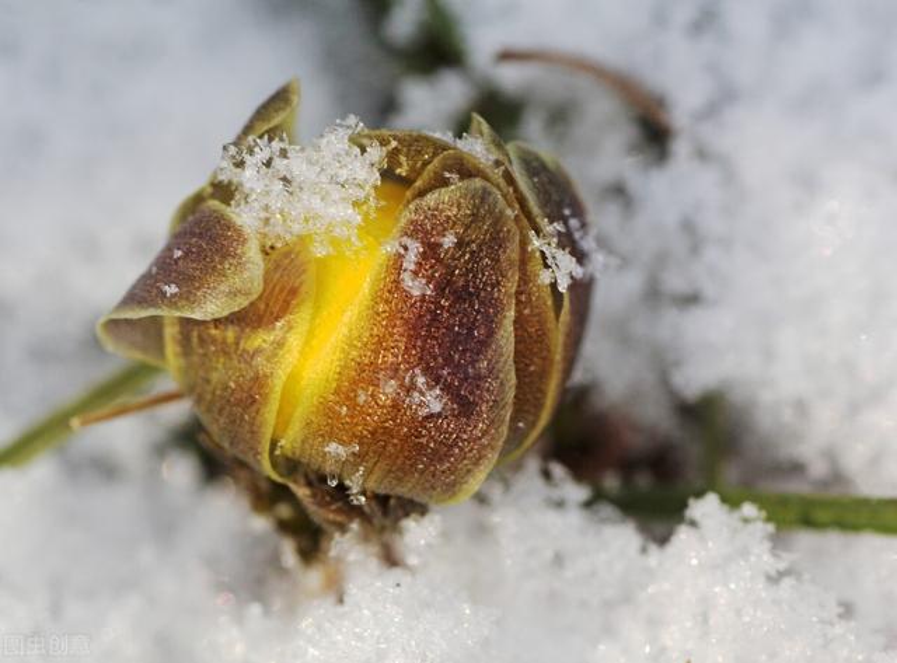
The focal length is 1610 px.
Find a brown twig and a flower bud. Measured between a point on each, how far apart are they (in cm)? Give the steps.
Brown twig: at (608, 80), depth ≈ 9.6 cm
Flower bud: at (367, 302), depth ≈ 7.0 cm
Offset across the image ≈ 1.9 cm
Depth offset = 9.6 - 7.0 = 2.6 cm
Total distance = √(offset across the image² + depth offset²) = √(1.9² + 2.6²) = 3.2 cm
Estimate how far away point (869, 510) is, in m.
0.080
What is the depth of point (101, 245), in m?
0.099
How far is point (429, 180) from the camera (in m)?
0.071
